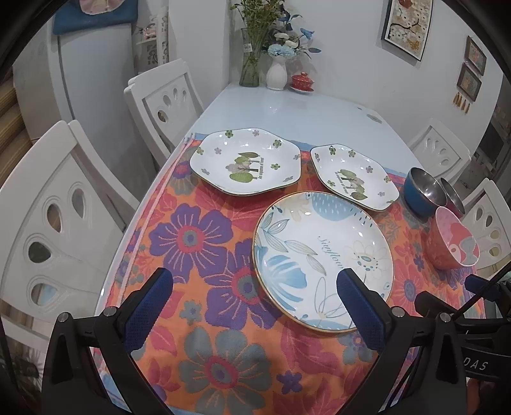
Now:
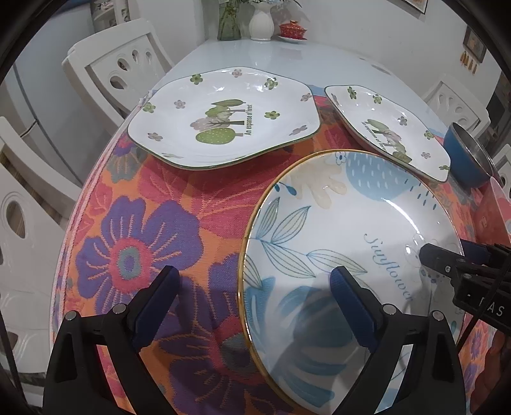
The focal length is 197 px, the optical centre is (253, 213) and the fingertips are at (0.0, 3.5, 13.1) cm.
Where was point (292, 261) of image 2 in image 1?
[276, 243]
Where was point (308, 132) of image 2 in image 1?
[293, 180]
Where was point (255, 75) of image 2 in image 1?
[267, 135]
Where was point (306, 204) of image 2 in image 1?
[287, 218]
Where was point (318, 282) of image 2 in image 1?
[289, 254]
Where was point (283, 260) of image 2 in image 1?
[272, 242]
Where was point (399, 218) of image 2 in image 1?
[343, 231]
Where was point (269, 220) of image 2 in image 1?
[267, 222]
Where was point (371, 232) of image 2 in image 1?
[323, 236]
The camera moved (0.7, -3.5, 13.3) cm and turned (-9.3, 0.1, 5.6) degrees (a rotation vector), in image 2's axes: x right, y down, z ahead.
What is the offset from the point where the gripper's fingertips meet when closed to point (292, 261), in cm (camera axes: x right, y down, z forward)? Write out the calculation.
Same point in image 1: (276, 243)
Lens distortion: small
With the camera's turn undone = (276, 243) rotated by (9.3, -0.1, -5.6) degrees = (277, 209)
Disparity in y = 209 − 261 = -52 px
Pixels from centre = 209 − 213 = -4 px
Depth = (focal length × move down − pixels from centre × move ahead) / disparity = (197 × (-3.5) − (-4) × 13.3) / (-52) = (-689.5 − (-53.2)) / (-52) = -636.3 / (-52) = 12.2 cm
Right of the camera ≈ 2.5 cm
Down from the camera ≈ 3.1 cm
Offset = (right, down, depth) − fingertips = (2.5, 3.1, 12.2) − (0.0, 3.5, 13.1) = (2.5, -0.4, -0.9) cm
Between the fingers? maybe
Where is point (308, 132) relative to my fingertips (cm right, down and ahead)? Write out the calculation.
Same point in image 1: (293, 180)
Lens distortion: too large to triangulate
Depth ≈ 14.0 cm
Right of the camera ≈ 4.3 cm
Down from the camera ≈ -6.3 cm
Offset = (right, down, depth) − fingertips = (4.3, -6.3, 14.0) − (0.0, 3.5, 13.1) = (4.3, -9.8, 0.9) cm
Between the fingers? no
